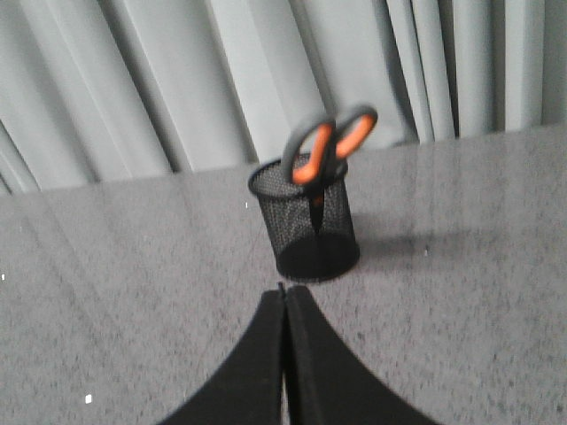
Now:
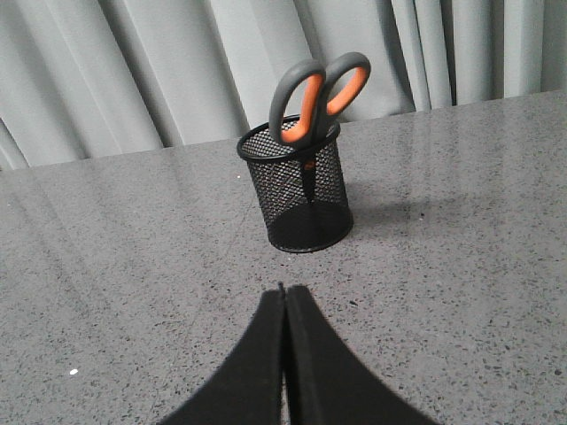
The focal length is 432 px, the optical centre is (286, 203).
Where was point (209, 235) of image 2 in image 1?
[219, 263]
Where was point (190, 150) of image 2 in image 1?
[199, 177]
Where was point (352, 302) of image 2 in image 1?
[359, 334]
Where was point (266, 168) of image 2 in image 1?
[276, 203]
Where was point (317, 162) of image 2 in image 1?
[325, 197]
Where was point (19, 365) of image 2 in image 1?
[35, 392]
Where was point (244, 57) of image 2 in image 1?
[253, 89]
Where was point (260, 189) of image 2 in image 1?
[269, 223]
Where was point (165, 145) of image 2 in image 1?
[172, 167]
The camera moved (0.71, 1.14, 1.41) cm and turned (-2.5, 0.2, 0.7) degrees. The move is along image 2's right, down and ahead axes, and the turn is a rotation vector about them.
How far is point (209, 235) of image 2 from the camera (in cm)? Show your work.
Match in image 1: (219, 263)
Lens distortion: small
With the camera's turn undone = (219, 263) rotated by (2.5, -0.2, -0.7) degrees = (218, 245)
Shift in y = 245 − 235 = 10 px
Pixels from centre = 245 − 203 = 42 px
Depth = (focal length × move down − pixels from centre × move ahead) / shift = (432 × 1.14 − 42 × 1.41) / 10 = (492.48 − 59.22) / 10 = 433.26 / 10 = 43.3 cm
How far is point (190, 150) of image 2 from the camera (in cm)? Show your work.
Match in image 1: (199, 177)
Lens distortion: small
With the camera's turn undone = (199, 177) rotated by (2.5, -0.2, -0.7) degrees = (197, 159)
Shift in y = 159 − 150 = 9 px, too small to triangulate
Depth ≈ 67.0 cm
